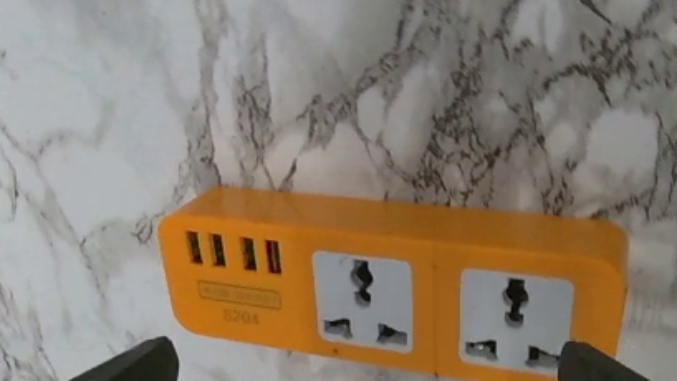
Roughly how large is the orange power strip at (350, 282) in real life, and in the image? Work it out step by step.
Actual span ≈ 15.7 cm
Endpoints: (164, 262), (623, 312)
Span in the image = √((623 − 164)² + (312 − 262)²) = 462 px
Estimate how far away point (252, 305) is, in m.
0.230
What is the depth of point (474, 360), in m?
0.209
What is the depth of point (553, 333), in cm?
19.6
